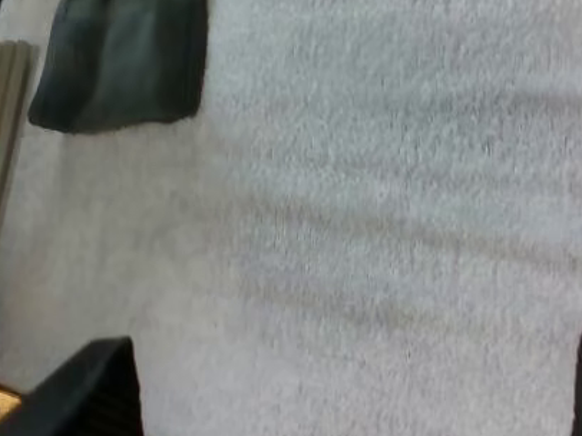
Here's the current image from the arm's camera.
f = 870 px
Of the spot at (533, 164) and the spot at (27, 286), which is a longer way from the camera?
spot at (27, 286)
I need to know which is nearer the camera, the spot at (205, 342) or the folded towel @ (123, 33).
spot at (205, 342)
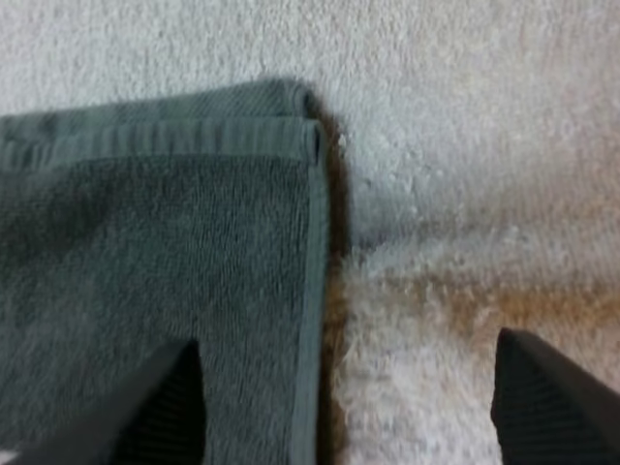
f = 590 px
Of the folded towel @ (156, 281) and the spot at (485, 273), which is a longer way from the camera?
folded towel @ (156, 281)
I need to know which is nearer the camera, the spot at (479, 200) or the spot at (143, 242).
spot at (479, 200)
